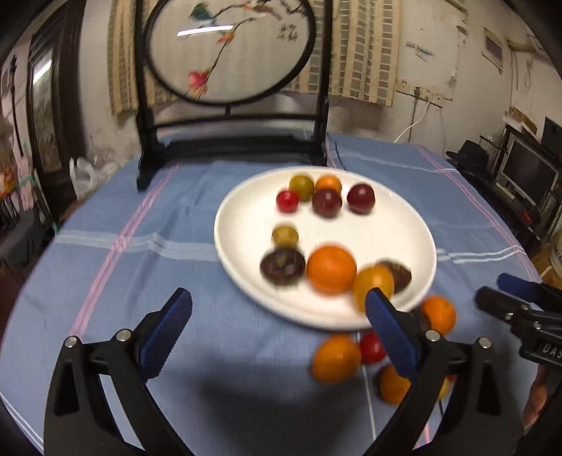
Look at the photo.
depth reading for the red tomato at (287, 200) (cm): 27.0
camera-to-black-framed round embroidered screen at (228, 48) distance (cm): 25.8
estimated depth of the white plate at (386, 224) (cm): 27.1
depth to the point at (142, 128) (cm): 32.0
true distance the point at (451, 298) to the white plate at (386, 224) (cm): 13.6
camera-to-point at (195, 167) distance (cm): 39.5
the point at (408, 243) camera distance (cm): 23.6
